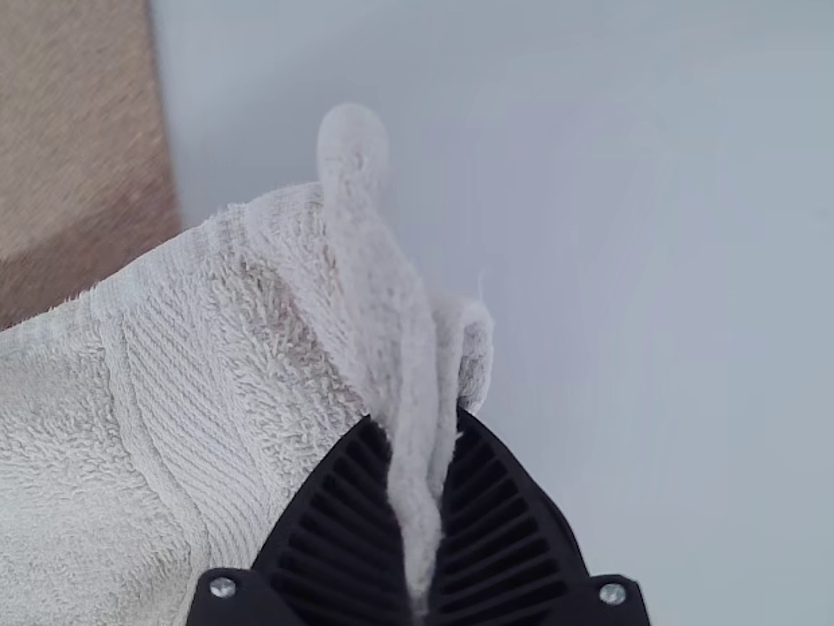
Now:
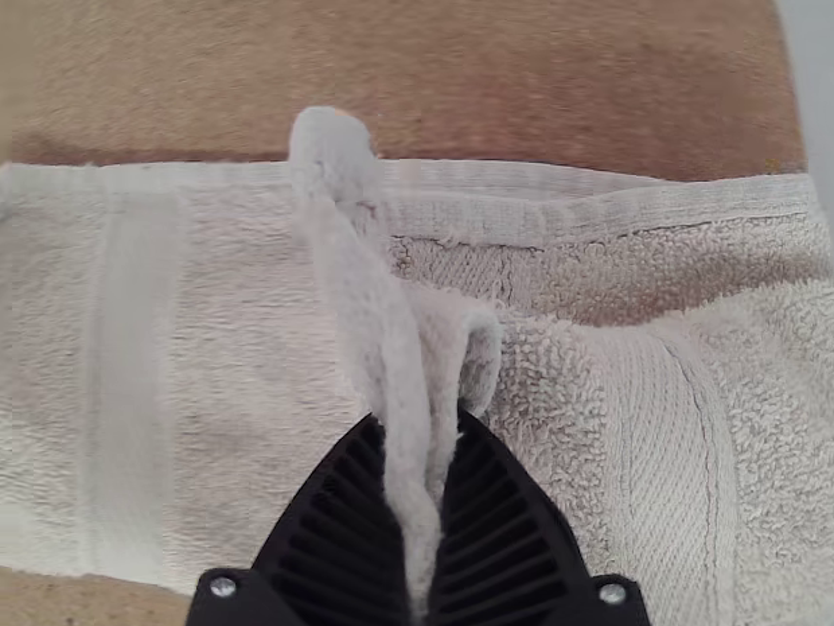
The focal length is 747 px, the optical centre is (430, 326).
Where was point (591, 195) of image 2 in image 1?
out of view
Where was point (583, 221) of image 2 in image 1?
out of view
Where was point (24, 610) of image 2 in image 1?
out of view
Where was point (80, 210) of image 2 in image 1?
out of view
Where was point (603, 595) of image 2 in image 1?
on the gripper
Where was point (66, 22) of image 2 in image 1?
out of view
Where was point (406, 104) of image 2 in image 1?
out of view
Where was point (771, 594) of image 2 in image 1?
out of view
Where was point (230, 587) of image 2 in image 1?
on the gripper
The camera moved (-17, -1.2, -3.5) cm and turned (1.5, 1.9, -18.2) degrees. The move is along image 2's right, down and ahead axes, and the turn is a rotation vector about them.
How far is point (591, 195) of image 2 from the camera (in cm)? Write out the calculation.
Same point in image 1: out of view, so can't triangulate
Depth by eye ≈ 19.1 cm
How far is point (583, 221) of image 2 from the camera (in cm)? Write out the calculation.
Same point in image 1: out of view, so can't triangulate
Depth by eye ≈ 18.8 cm
